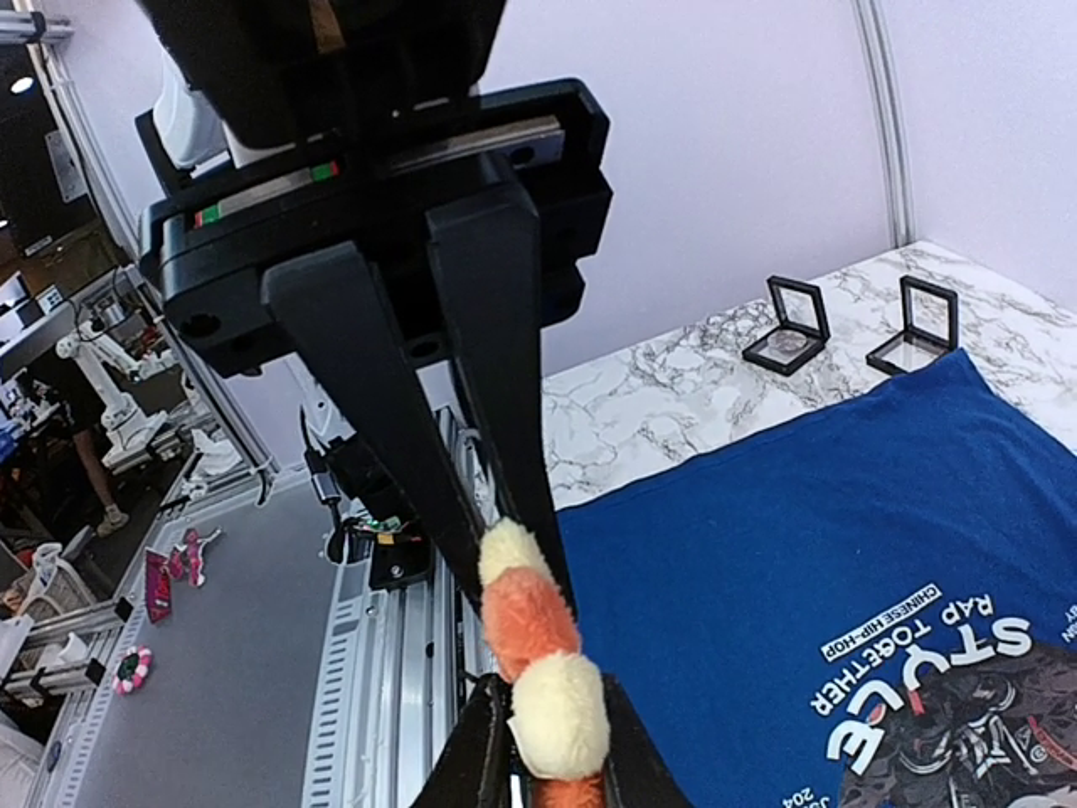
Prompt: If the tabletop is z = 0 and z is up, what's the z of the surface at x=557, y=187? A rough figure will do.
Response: 13 in

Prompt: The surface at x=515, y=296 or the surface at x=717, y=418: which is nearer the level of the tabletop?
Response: the surface at x=717, y=418

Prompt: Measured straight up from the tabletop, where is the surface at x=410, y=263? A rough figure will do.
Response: 13 in

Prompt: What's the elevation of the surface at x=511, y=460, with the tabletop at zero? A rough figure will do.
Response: 12 in

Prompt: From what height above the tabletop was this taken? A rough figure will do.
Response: 14 in

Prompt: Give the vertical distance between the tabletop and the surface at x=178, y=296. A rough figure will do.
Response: 14 in

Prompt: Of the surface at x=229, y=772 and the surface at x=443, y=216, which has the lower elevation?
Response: the surface at x=229, y=772

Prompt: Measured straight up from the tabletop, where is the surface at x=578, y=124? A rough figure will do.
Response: 14 in

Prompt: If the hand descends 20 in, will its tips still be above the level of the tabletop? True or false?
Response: false

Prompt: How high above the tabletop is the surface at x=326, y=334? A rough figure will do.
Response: 13 in

